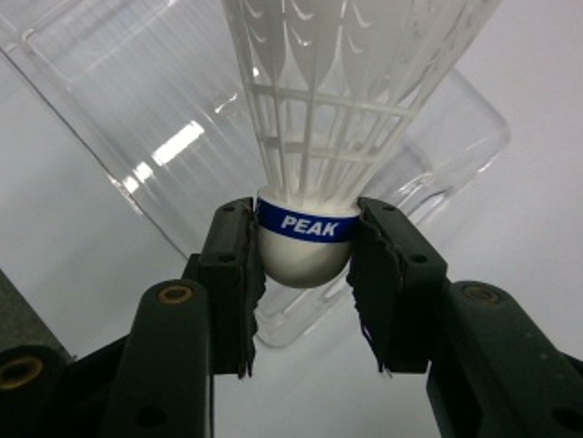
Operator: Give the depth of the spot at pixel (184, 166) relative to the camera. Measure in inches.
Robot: Approx. 9.9 inches.
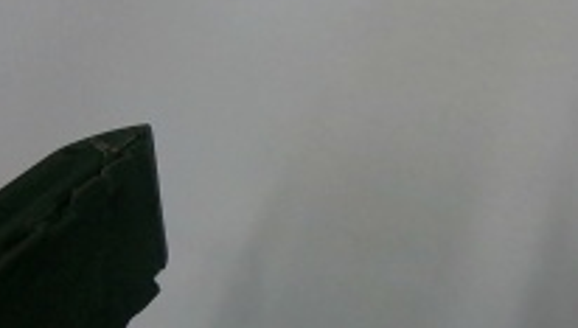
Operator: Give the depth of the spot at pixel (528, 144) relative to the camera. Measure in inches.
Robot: Approx. 8.7 inches.
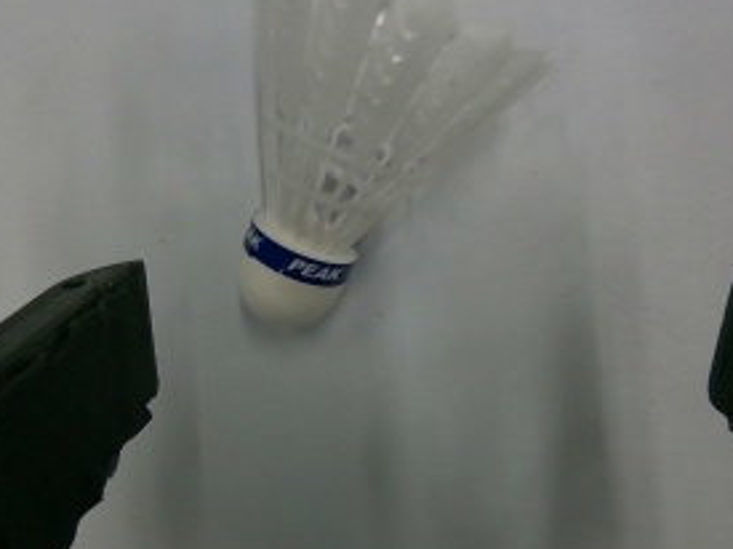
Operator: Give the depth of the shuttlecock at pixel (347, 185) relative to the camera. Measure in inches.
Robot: Approx. 4.5 inches.
